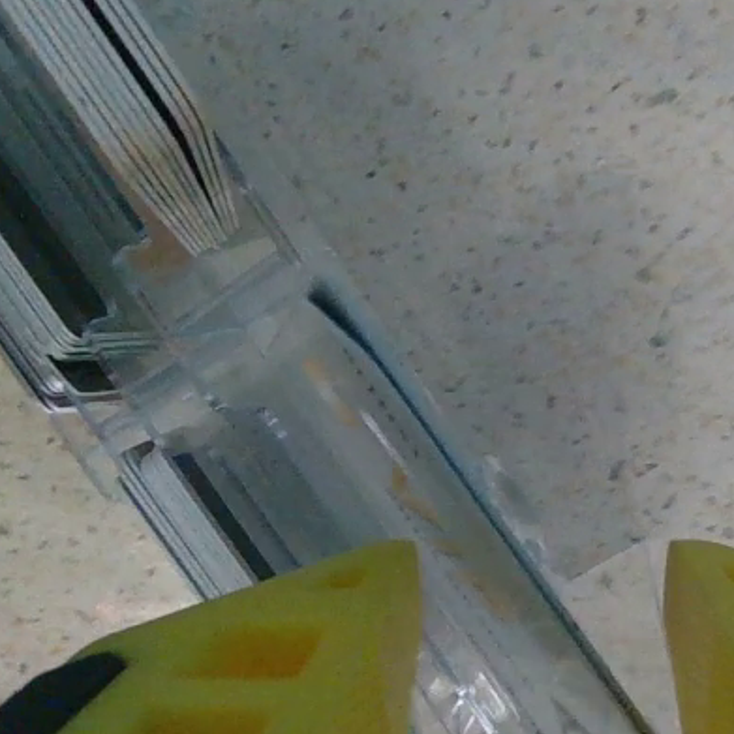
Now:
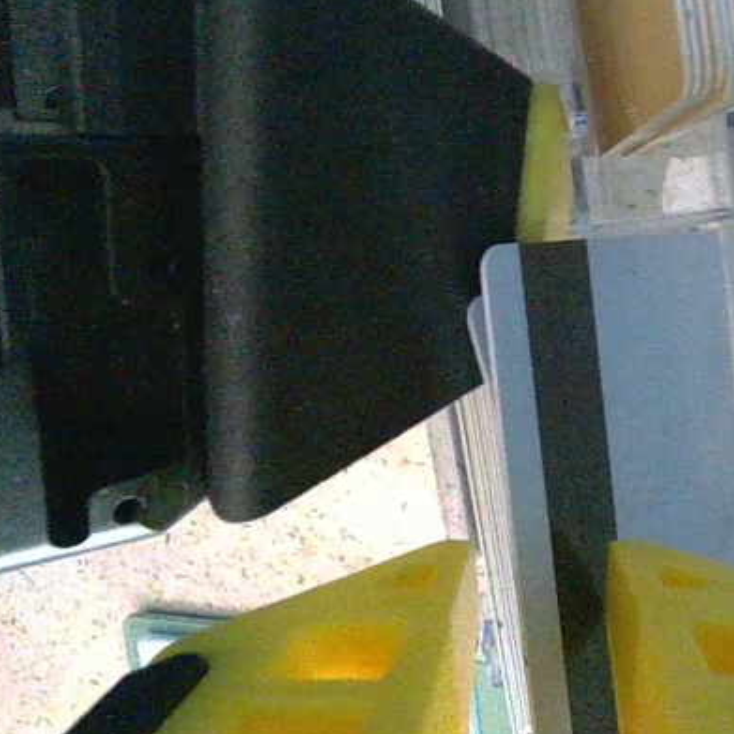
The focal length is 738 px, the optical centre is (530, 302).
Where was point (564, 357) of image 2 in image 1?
moved
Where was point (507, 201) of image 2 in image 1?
moved
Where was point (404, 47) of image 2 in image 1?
moved
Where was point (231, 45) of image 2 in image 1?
out of view
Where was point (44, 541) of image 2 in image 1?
out of view
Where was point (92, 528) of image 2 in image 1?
out of view
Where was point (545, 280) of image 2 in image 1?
moved
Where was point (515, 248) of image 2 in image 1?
moved
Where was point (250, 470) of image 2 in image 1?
out of view
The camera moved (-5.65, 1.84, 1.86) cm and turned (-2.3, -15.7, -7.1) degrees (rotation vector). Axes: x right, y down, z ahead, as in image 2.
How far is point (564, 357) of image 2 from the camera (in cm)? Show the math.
Match in image 1: it moved, so can't triangulate
Depth by eye ≈ 9.1 cm
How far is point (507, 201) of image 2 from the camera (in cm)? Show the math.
Match in image 1: it moved, so can't triangulate
Depth by eye ≈ 8.5 cm
